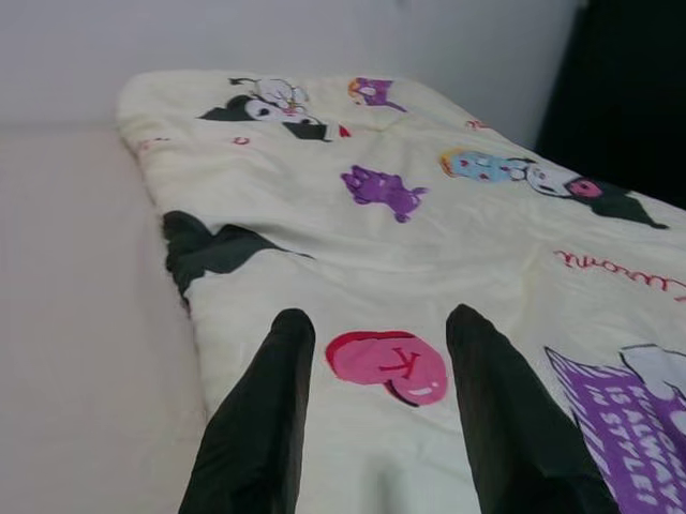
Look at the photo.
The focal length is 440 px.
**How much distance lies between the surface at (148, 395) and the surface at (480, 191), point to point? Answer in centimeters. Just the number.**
43

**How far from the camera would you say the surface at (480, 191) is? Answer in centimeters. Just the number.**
54

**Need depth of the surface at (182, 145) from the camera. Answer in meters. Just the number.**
0.54

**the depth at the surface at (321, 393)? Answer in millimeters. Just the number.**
241

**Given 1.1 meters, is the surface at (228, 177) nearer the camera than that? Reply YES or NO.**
YES.

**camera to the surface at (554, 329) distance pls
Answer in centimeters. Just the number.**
32

